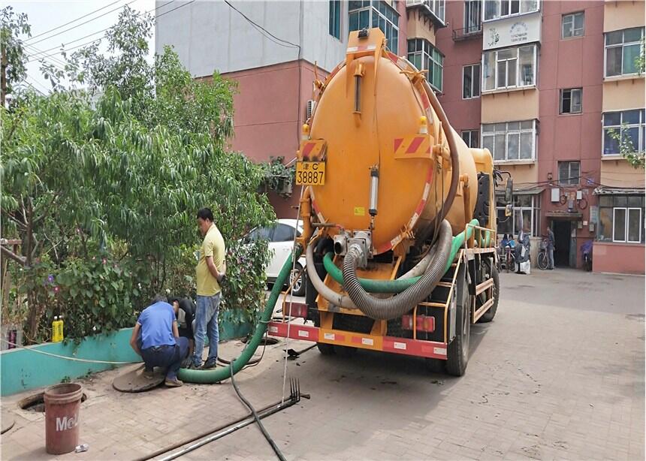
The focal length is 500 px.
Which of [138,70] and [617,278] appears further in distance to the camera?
[617,278]

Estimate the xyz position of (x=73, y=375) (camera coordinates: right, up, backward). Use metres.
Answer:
(-2.60, -1.52, -5.22)

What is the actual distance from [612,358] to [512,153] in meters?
17.5

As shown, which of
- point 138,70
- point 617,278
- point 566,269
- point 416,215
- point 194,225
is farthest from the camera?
point 566,269

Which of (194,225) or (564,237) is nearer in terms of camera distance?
(194,225)

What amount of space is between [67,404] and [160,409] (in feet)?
3.42

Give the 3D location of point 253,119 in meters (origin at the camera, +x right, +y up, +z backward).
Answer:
(-2.64, 4.22, -19.06)

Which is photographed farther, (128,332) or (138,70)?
(138,70)

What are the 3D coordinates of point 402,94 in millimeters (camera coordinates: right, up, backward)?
(815, 1395, -5152)

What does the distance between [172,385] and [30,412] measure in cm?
129

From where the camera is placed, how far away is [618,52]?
67.9ft

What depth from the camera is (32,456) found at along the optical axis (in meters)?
3.73

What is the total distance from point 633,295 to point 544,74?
12.7 metres

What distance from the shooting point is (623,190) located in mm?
20047

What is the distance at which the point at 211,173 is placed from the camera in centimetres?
652

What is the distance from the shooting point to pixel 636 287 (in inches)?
620

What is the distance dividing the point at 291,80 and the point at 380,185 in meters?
13.6

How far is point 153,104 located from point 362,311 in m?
5.64

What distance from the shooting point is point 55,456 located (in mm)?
3744

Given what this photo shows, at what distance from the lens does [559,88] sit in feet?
73.2

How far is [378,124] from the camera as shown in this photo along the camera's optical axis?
520cm

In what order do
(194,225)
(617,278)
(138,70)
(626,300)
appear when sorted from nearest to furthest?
(194,225)
(138,70)
(626,300)
(617,278)

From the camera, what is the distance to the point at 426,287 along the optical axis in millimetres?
4836
